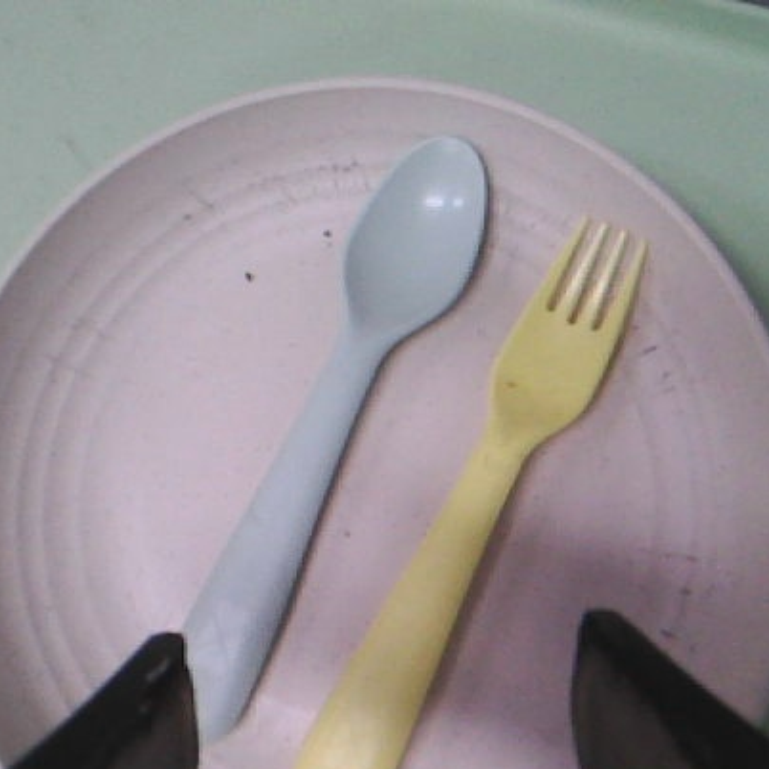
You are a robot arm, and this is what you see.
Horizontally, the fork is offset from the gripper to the right.
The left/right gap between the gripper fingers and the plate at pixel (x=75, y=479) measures 3 in left.
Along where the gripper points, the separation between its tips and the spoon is 4 in.
